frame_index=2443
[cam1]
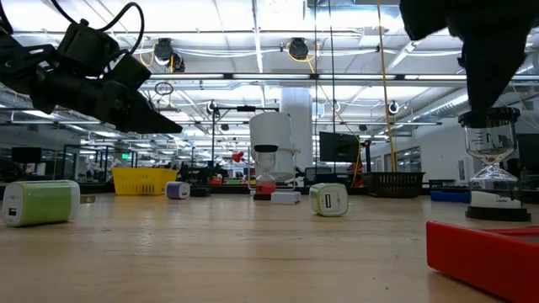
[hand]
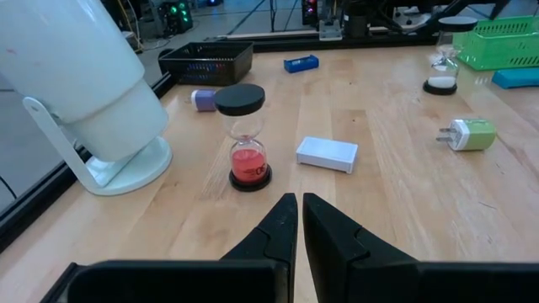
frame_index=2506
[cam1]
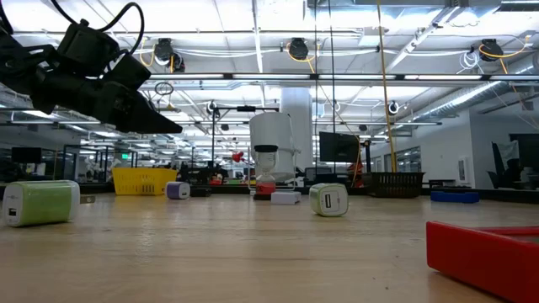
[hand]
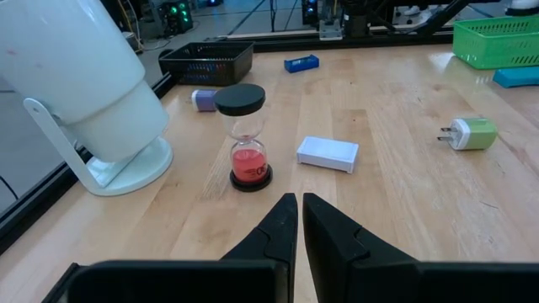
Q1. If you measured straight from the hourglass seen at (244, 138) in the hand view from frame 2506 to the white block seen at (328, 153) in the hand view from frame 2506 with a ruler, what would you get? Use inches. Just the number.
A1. 3.7

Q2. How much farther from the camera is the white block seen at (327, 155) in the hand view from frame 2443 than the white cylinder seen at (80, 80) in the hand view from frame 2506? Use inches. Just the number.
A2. 2.6

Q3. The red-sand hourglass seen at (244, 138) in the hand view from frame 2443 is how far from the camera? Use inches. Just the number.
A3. 10.0

